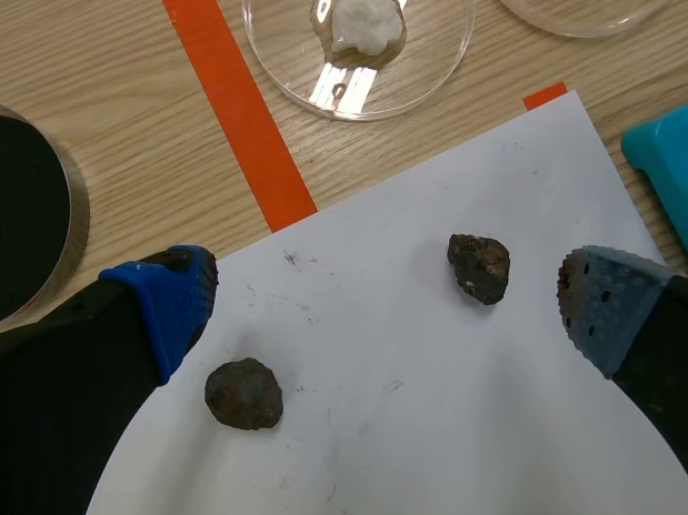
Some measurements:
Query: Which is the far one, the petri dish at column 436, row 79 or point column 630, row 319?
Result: the petri dish at column 436, row 79
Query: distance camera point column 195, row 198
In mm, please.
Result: 173 millimetres
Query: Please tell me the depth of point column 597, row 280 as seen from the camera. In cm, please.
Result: 9.3 centimetres
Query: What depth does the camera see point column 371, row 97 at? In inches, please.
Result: 7.0 inches
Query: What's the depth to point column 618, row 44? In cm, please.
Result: 18.3 centimetres
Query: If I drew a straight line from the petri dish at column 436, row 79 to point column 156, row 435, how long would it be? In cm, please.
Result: 17.9 centimetres
